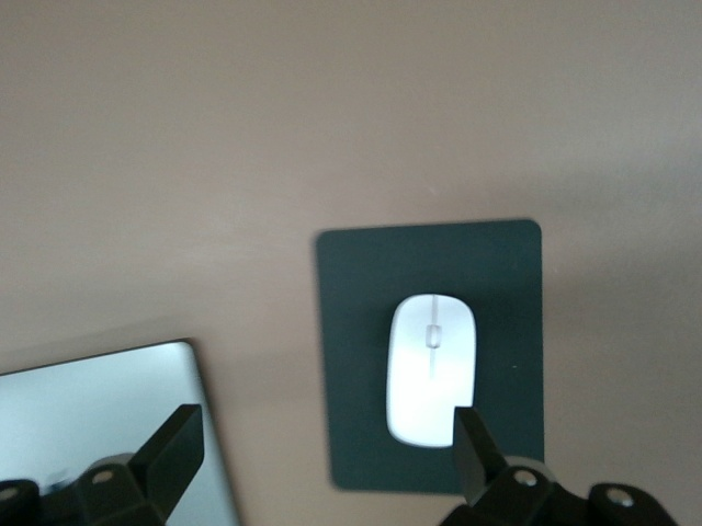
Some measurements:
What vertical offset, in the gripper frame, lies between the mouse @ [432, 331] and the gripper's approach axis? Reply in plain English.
In the end effector frame, the vertical misalignment between the approach axis and the mouse is 0.010 m up.

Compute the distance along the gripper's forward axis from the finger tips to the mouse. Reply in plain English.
Counting only the direction the gripper points, the mouse is ahead of the jaw tips by 0.117 m.

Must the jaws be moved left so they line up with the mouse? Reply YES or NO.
NO

